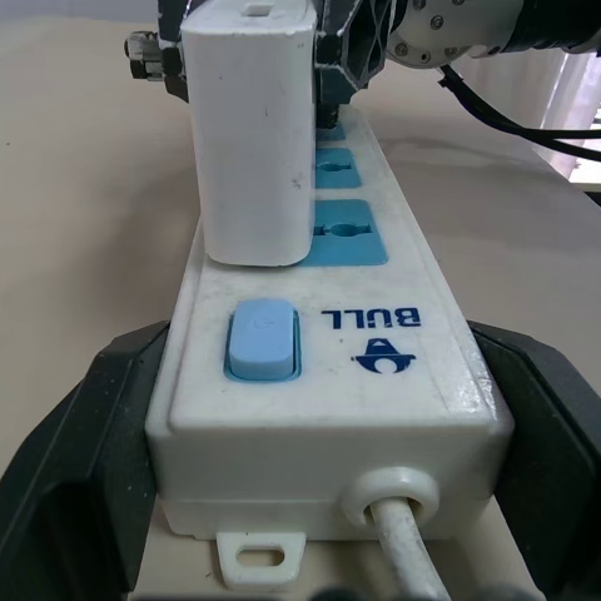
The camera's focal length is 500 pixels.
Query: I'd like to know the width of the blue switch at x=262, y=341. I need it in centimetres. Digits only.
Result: 1.2
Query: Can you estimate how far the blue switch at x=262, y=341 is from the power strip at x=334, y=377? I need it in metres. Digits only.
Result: 0.014
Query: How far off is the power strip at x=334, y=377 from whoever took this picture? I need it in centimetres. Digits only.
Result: 8.2
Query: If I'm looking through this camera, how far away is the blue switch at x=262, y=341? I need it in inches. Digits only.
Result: 3.3
